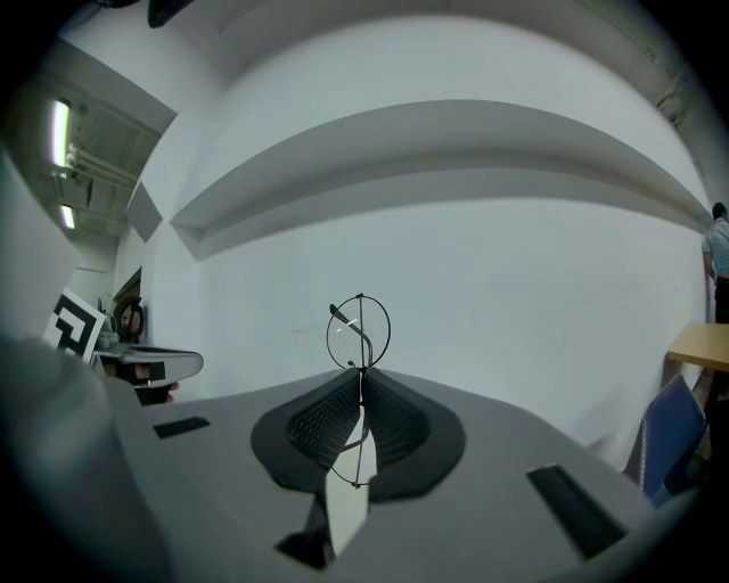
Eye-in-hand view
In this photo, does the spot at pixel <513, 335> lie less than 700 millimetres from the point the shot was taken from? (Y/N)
Y
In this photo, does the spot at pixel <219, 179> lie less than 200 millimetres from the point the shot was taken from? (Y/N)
N
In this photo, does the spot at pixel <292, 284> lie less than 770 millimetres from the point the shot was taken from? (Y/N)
Y
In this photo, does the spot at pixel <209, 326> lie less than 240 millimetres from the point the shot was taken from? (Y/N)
N
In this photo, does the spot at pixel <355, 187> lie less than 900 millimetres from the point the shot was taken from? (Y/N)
Y
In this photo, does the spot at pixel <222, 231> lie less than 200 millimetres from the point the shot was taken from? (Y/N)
N
